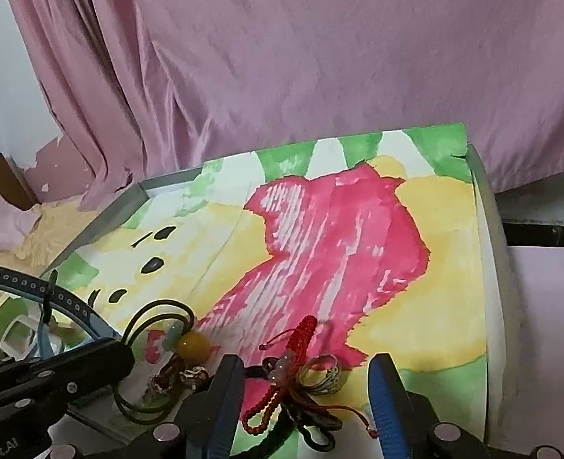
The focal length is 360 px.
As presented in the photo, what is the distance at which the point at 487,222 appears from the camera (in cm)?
17.4

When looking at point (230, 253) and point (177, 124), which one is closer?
point (230, 253)

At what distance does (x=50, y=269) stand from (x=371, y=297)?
28.8 cm

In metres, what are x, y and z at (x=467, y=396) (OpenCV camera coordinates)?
(0.072, 0.063, 0.113)

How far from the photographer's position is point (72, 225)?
1504mm

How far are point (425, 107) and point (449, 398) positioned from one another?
813mm

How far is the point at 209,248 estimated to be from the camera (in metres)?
0.274

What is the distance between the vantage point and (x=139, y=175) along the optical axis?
4.780 ft

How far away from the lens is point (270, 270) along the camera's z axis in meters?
0.229

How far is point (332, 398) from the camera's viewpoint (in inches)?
5.46

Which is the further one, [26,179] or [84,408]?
[26,179]

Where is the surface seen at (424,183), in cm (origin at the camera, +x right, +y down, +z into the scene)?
(10.0, -3.4, 23.7)

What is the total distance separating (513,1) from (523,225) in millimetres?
691

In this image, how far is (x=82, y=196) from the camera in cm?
179.9

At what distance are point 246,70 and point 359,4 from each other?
33.0cm

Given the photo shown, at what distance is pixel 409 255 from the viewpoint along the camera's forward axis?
20.0cm

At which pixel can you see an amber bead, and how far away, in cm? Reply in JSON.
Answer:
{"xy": [191, 345], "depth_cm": 17.9}

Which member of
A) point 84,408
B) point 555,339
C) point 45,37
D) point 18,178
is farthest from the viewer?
point 18,178

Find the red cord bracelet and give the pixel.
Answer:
[294, 364]
